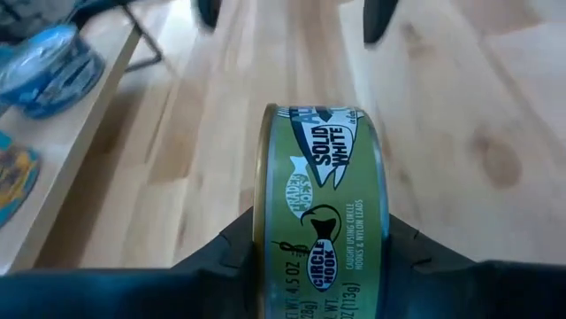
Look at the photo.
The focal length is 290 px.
Q: If I'm looking through this camera, how far away is the green-labelled tin located at (320, 213)? In centimetres, please. No need to be exact. Leave out the unit.
A: 7
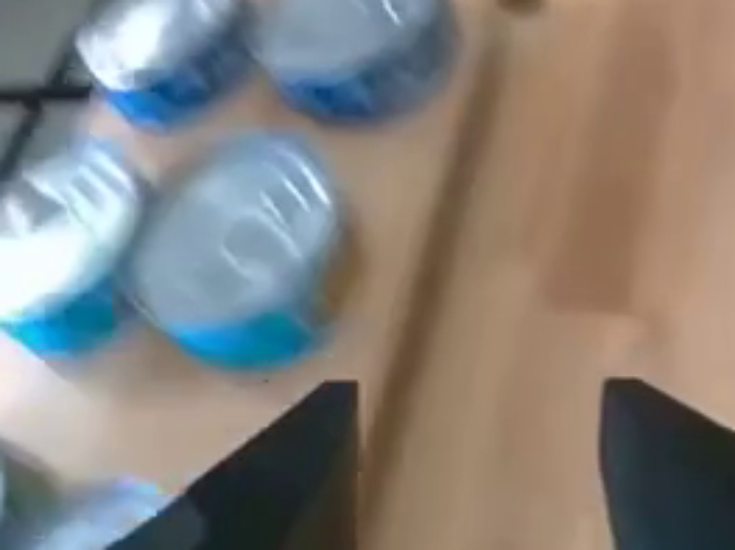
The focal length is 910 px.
Q: If I'm looking through this camera, how far away is the shelf tins located at (241, 238)? In centimetres, please. No need to be exact. Leave out the unit.
A: 32
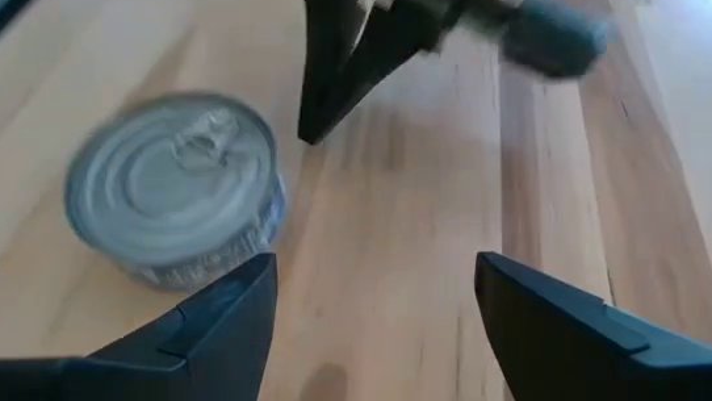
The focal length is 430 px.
Q: If I'm looking through this camera, how far away is the tin located at (170, 189)? In centimetres, please. No need to be exact. Leave out the unit.
A: 17
